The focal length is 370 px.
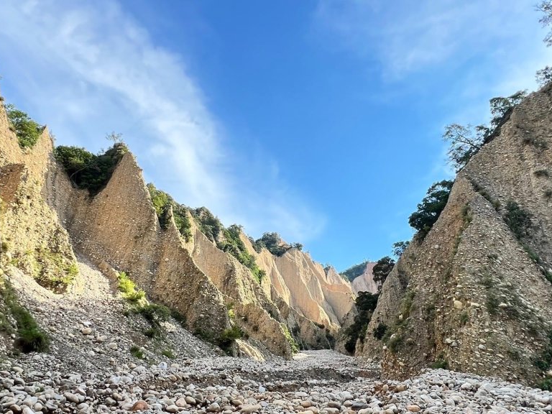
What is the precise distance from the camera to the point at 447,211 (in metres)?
22.6

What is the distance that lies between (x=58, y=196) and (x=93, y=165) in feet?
16.9

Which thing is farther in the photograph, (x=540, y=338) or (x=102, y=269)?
(x=102, y=269)

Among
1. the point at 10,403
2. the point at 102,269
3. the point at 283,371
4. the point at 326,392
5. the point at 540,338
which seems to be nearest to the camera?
the point at 10,403

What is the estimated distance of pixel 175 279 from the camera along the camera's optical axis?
23.8 m

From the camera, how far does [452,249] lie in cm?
1884

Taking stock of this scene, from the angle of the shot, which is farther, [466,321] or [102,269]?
[102,269]

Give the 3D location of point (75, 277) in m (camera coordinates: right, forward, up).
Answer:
(-9.64, 17.83, -3.38)

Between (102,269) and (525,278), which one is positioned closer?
(525,278)

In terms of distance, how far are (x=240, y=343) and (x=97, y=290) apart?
9733 millimetres

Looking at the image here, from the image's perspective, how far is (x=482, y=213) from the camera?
19833mm

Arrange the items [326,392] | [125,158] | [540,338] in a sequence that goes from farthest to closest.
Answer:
1. [125,158]
2. [540,338]
3. [326,392]

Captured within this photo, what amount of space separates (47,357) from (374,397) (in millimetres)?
9192

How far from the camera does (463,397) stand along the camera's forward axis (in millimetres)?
8509

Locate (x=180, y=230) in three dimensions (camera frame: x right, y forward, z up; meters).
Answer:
(-9.40, 36.36, -2.30)

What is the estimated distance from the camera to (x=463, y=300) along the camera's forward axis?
14958 millimetres

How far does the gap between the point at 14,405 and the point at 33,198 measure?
14.1 m

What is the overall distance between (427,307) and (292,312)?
4327 centimetres

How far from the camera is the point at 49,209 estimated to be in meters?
19.5

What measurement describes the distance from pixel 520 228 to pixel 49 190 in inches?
1138

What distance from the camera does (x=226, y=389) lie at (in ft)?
32.9

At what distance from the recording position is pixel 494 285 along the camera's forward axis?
15129 mm

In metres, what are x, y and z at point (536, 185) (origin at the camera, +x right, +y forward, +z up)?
(16.35, 22.70, 1.33)
